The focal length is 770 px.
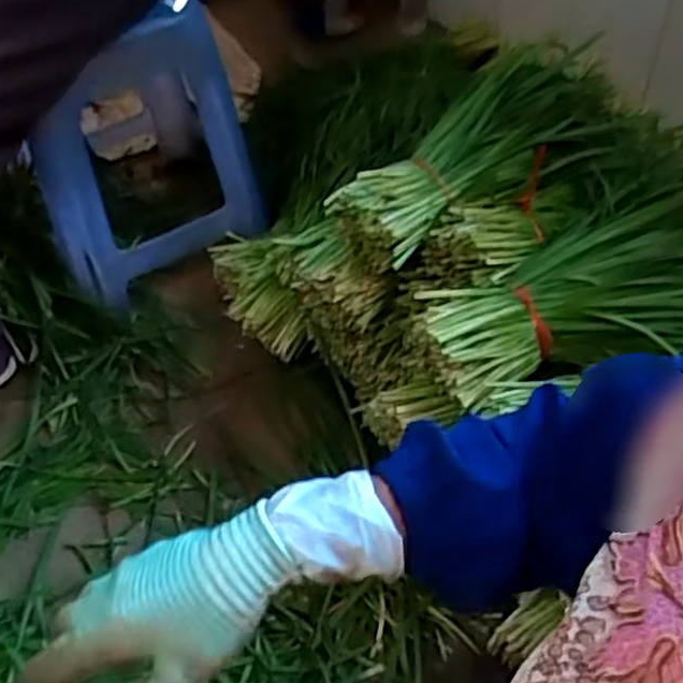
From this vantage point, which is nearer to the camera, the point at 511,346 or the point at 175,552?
the point at 175,552

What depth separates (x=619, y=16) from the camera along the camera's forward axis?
1272 millimetres

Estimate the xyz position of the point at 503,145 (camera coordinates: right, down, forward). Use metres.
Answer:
(0.201, -0.244, 0.960)

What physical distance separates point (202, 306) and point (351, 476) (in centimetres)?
94.3

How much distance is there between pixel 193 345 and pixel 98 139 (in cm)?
60.2

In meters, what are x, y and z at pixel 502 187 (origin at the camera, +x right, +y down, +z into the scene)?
(0.197, -0.189, 0.944)

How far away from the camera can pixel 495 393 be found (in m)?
0.759

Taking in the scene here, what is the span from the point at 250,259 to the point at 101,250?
9.26 inches

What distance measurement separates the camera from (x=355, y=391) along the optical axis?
1.099 meters

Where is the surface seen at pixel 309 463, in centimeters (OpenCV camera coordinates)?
(-4.8, 18.5, 116.4)

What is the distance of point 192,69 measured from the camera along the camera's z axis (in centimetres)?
116.6

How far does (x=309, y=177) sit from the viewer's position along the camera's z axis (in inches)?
55.47

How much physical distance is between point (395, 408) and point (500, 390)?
11.8cm

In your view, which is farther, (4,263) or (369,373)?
(4,263)

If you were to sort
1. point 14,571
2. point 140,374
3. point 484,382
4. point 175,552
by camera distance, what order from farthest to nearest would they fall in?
point 140,374, point 14,571, point 484,382, point 175,552

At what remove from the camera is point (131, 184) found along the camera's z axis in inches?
61.64

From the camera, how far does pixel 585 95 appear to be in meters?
1.064

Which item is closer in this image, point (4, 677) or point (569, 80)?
point (4, 677)

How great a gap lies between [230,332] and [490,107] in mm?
546

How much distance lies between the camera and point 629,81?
1.337m

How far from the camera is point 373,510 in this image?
0.397 m

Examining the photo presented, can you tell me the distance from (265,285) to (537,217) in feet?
1.344

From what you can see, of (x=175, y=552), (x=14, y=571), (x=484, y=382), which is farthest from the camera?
(x=14, y=571)
